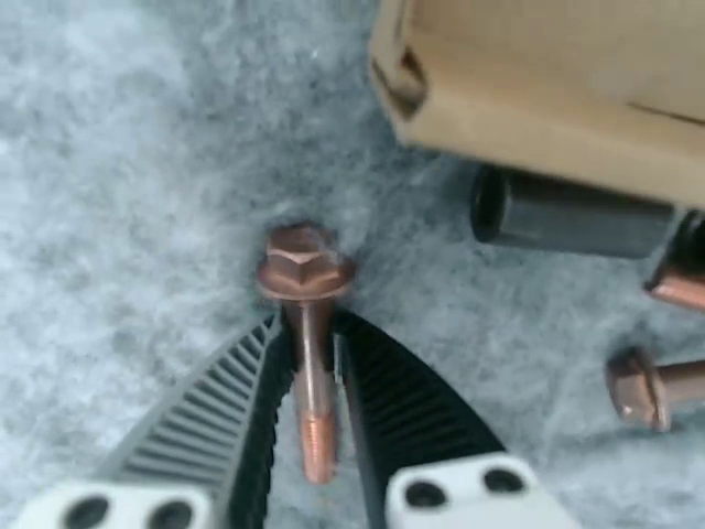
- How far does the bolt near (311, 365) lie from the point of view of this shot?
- 12.1 centimeters
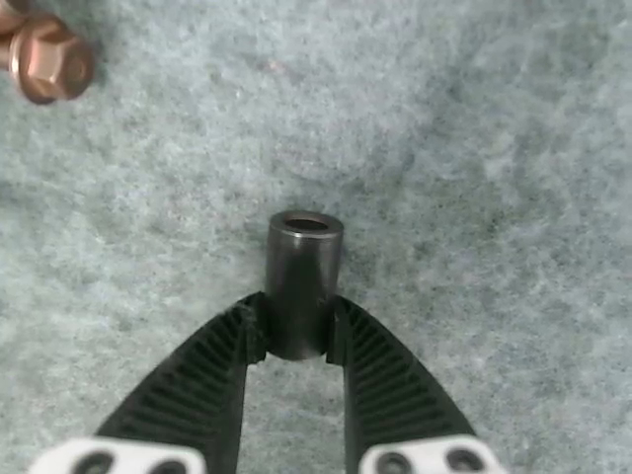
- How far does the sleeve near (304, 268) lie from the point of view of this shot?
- 10.7 centimeters
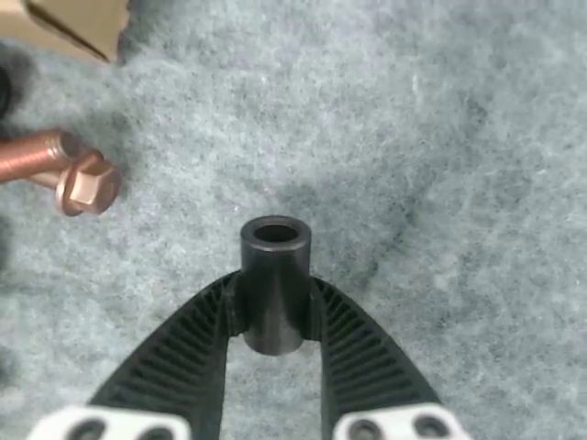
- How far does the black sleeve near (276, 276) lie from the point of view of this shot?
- 10.7 centimeters
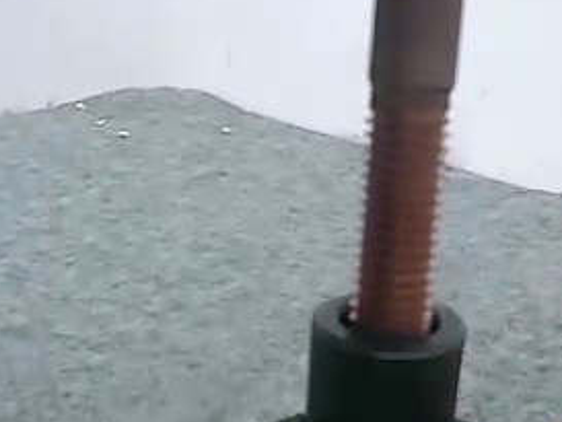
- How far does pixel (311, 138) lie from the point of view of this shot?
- 61.9 centimeters
